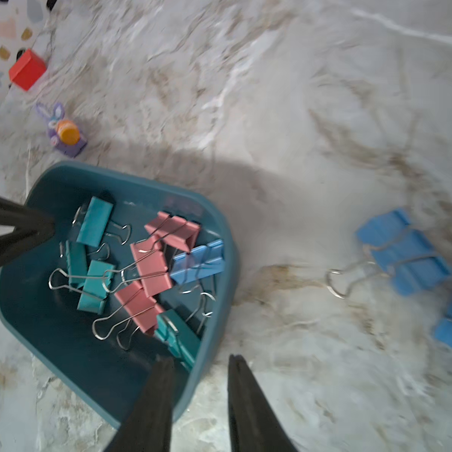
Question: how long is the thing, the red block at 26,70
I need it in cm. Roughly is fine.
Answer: 6 cm

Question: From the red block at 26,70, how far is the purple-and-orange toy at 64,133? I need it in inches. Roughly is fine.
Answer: 9 in

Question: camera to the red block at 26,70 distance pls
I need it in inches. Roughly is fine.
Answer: 17 in

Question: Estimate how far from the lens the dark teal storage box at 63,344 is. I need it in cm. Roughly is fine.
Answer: 24 cm

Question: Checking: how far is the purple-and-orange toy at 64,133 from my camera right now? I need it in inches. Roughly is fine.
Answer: 13 in

